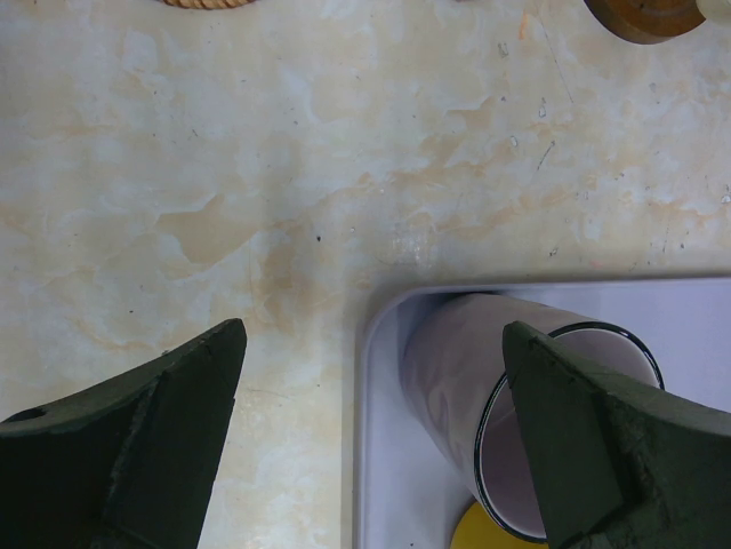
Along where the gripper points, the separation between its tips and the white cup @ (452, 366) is 10mm.
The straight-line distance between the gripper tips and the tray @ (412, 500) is 152mm.
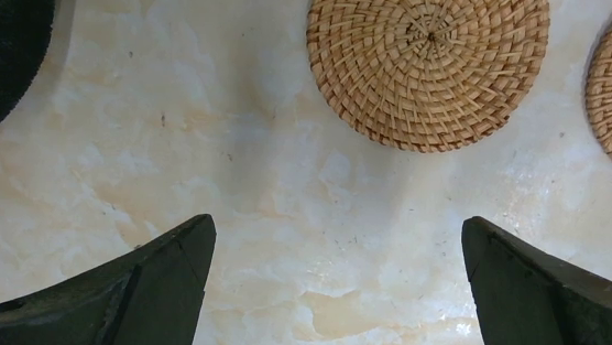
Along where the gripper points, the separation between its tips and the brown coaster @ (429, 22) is 93mm.
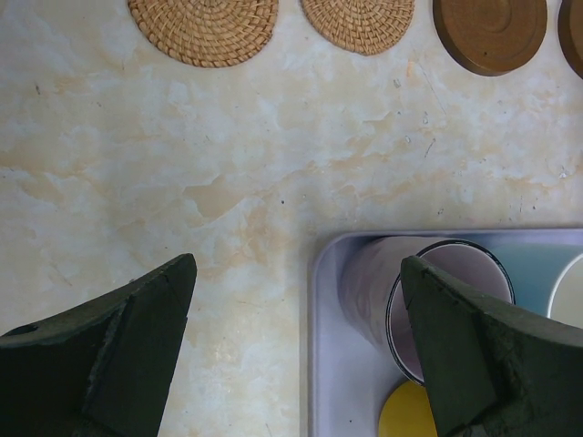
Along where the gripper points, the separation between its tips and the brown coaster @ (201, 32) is 184mm.
